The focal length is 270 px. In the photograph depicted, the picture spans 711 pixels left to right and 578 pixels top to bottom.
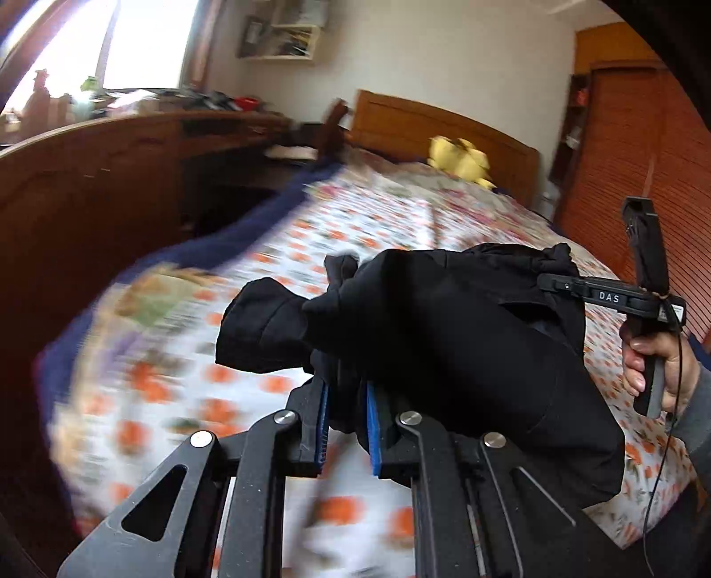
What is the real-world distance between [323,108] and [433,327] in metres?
2.095

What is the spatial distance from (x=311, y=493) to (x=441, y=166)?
177.0cm

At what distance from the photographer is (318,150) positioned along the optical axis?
1134 mm

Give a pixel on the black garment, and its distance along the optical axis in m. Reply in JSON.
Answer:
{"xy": [467, 347], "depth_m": 0.095}

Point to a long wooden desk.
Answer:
(111, 178)

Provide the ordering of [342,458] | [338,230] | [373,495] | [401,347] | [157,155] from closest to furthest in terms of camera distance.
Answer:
[401,347] → [373,495] → [342,458] → [338,230] → [157,155]

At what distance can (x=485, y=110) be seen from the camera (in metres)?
1.487

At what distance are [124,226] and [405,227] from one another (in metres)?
0.803

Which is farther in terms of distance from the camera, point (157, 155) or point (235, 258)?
point (157, 155)

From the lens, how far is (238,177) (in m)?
1.154

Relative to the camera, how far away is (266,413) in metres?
0.186

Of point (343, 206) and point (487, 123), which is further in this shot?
point (487, 123)

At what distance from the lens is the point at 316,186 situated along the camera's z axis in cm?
82.4

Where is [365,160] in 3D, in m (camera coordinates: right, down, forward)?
(0.102, -0.779, 1.383)

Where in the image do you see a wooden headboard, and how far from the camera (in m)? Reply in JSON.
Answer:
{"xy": [445, 129], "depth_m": 1.566}

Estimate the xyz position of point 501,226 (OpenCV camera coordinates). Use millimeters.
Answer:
(611, -296, 942)

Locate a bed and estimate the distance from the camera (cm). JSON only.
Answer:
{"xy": [311, 249], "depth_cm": 44.0}

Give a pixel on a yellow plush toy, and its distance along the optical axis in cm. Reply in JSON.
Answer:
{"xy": [460, 160], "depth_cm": 146.2}

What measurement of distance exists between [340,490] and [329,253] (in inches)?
14.08

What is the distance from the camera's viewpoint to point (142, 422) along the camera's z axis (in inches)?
5.74

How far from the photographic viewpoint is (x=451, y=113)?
4.976 feet

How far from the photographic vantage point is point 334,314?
0.089m
